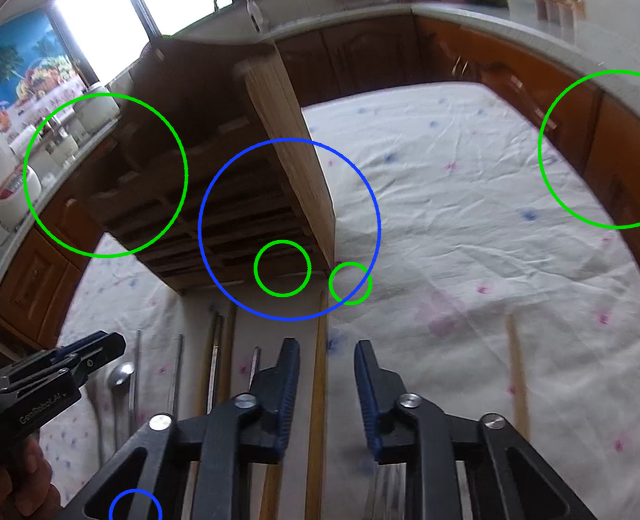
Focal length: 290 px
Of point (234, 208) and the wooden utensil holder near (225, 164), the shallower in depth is the wooden utensil holder near (225, 164).
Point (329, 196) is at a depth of 0.20 m.
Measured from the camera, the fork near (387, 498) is 0.10 m away.
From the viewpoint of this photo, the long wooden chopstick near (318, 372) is 0.15 m away.
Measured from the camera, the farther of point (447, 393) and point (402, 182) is point (402, 182).
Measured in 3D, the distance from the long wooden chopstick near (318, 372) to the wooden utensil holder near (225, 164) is 0.12 m.
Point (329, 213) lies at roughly 0.20 m from the camera.
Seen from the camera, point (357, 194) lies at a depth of 0.23 m.
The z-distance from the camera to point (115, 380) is 0.19 m.
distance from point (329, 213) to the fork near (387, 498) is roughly 0.18 m
